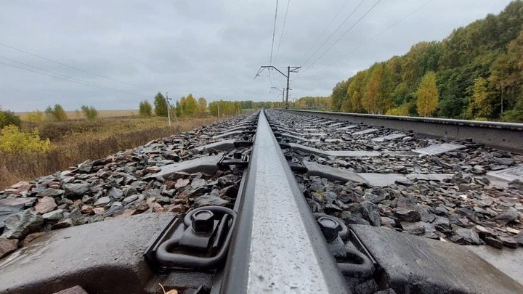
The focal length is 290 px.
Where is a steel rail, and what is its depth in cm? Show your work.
Position in the image: (439, 127)
Endpoints: (288, 109), (521, 138)
Apparent span = sqrt((521 - 288)^2 + (138 - 109)^2) = 235 px
Physical span ≈ 200.0 cm
Distance from the camera = focal length * physical span / apparent span = 290 * 200.0 / 235 = 246.8 cm
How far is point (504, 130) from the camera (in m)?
2.346
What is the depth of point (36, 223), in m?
1.945
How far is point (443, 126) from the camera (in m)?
2.562
